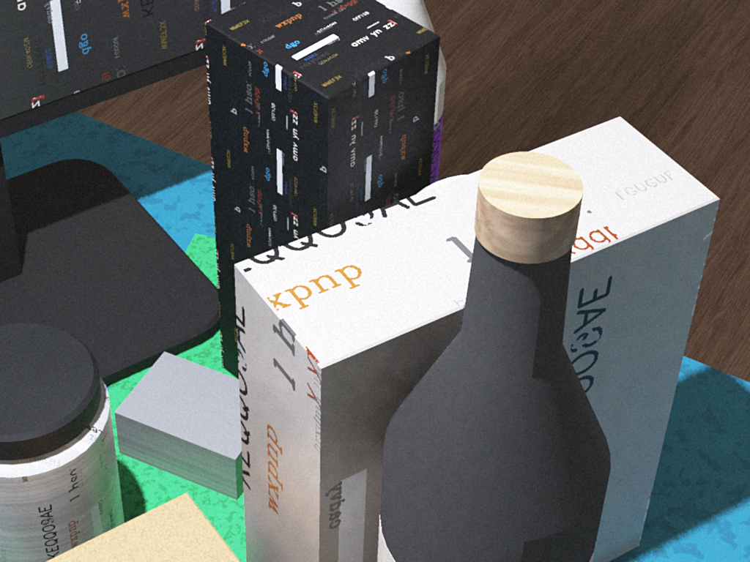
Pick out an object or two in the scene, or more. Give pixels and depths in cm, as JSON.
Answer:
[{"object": "bottle", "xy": [502, 397], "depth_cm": 48.0}]

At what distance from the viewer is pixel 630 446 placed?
667 millimetres

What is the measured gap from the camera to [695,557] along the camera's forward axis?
72.7 cm

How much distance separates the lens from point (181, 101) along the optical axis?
2436mm

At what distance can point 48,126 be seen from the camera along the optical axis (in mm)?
953

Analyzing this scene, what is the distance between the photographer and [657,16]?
265.6 cm

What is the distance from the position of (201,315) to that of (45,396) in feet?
0.636

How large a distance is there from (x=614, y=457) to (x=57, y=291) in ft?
1.064

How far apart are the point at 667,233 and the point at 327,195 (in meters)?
0.153

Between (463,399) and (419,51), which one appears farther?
(419,51)

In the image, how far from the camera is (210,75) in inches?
26.84

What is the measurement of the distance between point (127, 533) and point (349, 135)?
186 millimetres

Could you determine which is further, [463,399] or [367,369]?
[367,369]

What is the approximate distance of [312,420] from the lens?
54.0 cm

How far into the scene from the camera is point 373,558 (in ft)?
1.990

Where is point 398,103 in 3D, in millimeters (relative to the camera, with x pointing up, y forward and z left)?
(75, 666, -10)

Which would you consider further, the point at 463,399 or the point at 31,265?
the point at 31,265

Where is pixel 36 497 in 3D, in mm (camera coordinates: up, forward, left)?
(-88, 639, 138)
